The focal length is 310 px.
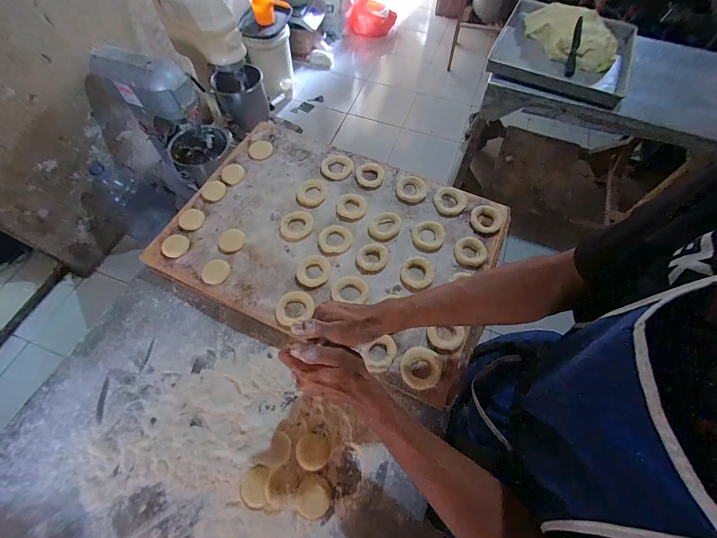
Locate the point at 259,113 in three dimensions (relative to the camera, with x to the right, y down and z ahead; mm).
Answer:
(-568, -890, 1790)

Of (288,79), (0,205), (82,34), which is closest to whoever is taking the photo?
(0,205)

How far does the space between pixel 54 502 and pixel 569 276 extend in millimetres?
778

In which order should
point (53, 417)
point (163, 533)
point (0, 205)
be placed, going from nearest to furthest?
1. point (163, 533)
2. point (53, 417)
3. point (0, 205)

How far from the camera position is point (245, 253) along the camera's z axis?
1.964 feet

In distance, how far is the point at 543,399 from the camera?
1.171 ft

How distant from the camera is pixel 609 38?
128.6 cm

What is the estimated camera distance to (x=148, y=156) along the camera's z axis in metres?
1.646

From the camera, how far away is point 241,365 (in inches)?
21.06

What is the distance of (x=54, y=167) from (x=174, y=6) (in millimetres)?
877

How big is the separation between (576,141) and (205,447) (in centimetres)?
230.6

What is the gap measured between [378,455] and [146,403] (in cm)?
38.2

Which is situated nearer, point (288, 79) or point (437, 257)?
point (437, 257)

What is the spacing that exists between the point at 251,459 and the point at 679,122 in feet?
5.761

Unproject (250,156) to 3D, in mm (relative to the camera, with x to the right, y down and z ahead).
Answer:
(-241, -251, 696)

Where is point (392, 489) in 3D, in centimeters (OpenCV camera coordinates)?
(5.0, 32.5, 46.1)

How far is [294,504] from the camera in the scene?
17.50 inches

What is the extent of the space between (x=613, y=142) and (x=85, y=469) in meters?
2.546

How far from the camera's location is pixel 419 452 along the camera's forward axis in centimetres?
35.8

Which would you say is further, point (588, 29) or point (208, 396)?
point (588, 29)

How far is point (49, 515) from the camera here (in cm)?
43.9

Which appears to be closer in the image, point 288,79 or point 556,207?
point 556,207

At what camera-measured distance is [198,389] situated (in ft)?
1.697
